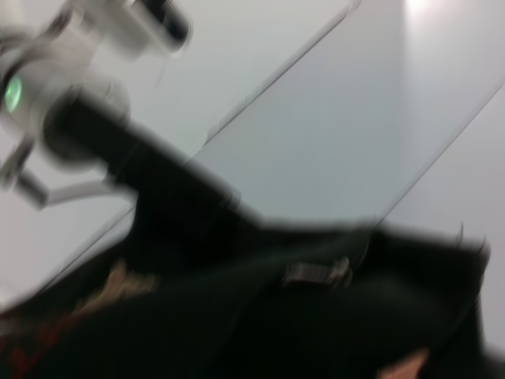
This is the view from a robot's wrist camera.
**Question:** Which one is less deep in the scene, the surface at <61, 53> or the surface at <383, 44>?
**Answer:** surface at <61, 53>

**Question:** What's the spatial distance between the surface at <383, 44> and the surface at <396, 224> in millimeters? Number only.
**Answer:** 390

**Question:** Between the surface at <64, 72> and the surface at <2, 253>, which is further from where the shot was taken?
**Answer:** surface at <2, 253>

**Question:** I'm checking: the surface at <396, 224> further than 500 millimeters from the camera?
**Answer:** yes

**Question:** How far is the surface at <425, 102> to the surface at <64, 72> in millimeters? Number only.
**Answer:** 688

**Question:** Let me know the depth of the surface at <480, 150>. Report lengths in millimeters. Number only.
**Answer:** 729

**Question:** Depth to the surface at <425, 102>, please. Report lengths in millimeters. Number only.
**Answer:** 808

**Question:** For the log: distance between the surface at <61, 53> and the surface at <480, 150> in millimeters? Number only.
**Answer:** 643

